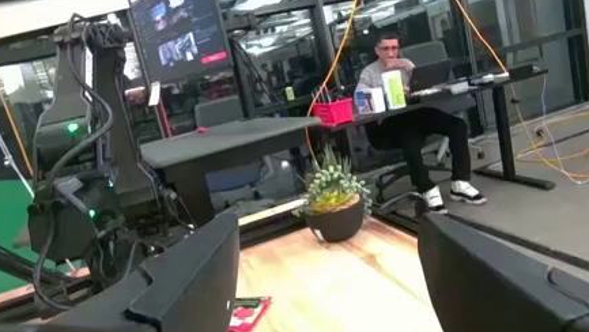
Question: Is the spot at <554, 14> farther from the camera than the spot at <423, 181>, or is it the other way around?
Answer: The spot at <554, 14>

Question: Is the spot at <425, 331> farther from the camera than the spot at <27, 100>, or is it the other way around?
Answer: The spot at <27, 100>

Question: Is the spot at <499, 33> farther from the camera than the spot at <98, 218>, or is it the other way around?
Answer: The spot at <499, 33>

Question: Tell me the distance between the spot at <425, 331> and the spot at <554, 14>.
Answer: Around 5.33 m

